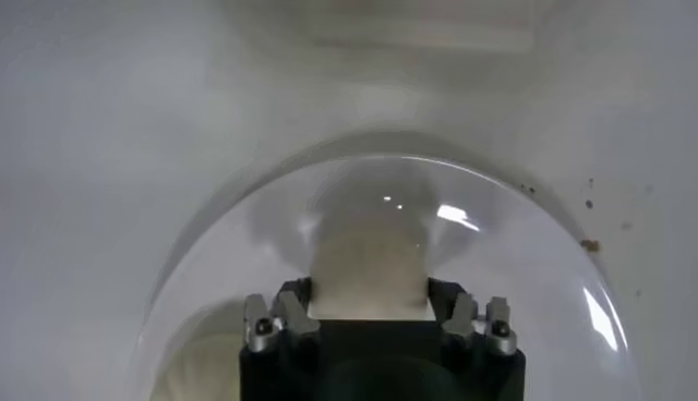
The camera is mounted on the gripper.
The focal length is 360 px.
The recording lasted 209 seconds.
Question: How far is the surface at (72, 102) located from the surface at (303, 199)?
Answer: approximately 0.178 m

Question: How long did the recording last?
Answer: The recording lasted 209 seconds.

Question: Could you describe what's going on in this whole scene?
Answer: A black and silver gripper is reaching over a shiny, pale round plate on a whitish surface, with a pale, soft-looking piece between its jaws. Another pale piece is partly visible at the lower left, and a few dark specks and a brownish crumb lie on the right. A blurry, pale straight-edged shape shows at the top.

Question: How far away does the surface at (385, 147) sit from the point where this was shot?
Answer: approximately 0.254 m

Question: For this image, is the surface at (247, 43) less than 0.37 m away from the camera?
Answer: yep

Question: What's the camera depth reading for the plate at pixel (524, 251)?
Answer: approximately 0.242 m

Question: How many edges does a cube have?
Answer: Twelve edges

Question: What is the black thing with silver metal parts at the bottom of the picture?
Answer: It is a gripper.

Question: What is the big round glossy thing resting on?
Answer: The plate is resting on a whitish surface.

